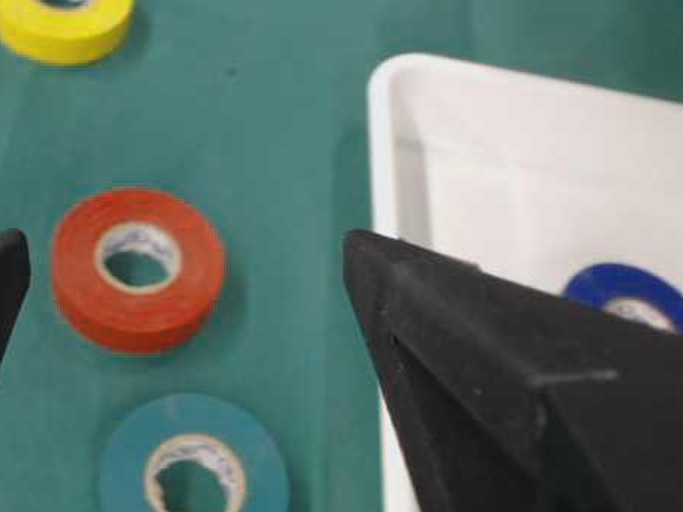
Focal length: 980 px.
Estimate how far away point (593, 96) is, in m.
0.474
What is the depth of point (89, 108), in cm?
46.3
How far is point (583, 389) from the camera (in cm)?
8.5
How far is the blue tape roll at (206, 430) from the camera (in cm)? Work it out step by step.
Actual span ~ 6.7 cm
Opposite edges: (100, 465), (282, 463)
Span in pixels = sqrt((282 - 100)**2 + (465 - 463)**2) = 182 px
Depth = focal length * actual span / span in pixels = 980 * 6.7 / 182 = 36.1 cm
